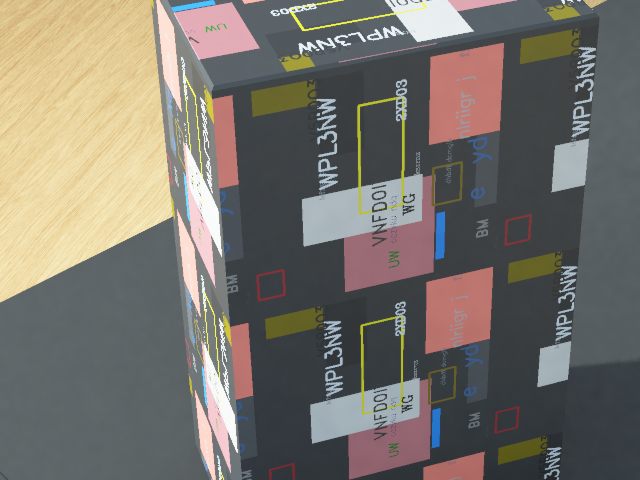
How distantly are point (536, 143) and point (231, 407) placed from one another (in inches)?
4.01

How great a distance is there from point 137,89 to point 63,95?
0.483ft

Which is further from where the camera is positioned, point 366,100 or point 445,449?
point 445,449

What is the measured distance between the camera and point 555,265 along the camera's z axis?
402 millimetres

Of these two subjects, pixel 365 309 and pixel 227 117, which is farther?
pixel 365 309

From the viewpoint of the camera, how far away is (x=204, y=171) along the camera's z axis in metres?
0.37

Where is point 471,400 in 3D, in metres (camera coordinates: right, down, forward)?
(0.040, 0.043, 0.420)

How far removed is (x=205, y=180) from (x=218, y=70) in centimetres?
3.4

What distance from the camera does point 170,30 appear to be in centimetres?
37.3

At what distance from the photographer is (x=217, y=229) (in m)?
0.37

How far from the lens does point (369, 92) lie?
0.35 meters

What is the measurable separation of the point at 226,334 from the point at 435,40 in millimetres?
89

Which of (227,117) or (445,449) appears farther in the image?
(445,449)

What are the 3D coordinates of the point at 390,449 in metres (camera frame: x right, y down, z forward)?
(0.019, 0.056, 0.421)

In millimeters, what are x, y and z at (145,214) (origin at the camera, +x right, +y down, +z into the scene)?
(-311, -45, 2822)

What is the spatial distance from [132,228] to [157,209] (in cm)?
6.9

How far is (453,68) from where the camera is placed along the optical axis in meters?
0.36

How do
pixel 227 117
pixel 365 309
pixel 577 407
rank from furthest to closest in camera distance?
pixel 577 407 > pixel 365 309 > pixel 227 117

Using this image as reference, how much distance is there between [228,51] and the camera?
1.156 ft

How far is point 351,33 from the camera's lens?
35.7 cm

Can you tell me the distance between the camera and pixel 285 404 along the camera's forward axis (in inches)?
15.73

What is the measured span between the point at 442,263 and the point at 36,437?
0.525ft

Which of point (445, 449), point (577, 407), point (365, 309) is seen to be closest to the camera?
point (365, 309)
